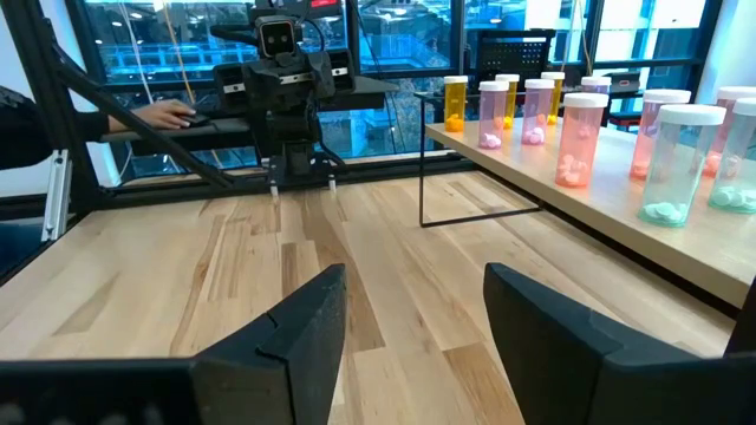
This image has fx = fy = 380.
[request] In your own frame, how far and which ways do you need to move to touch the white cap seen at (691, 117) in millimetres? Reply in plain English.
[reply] Go 153 millimeters right, 32 millimeters up and 112 millimeters forward.
